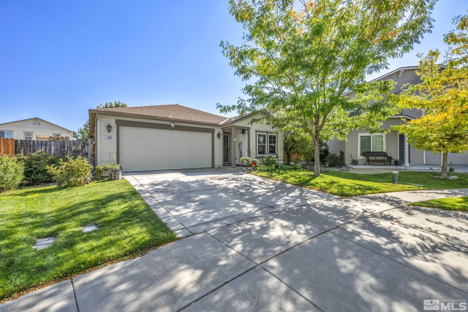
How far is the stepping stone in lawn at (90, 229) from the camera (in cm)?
313.7
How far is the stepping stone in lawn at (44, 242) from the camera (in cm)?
265.8
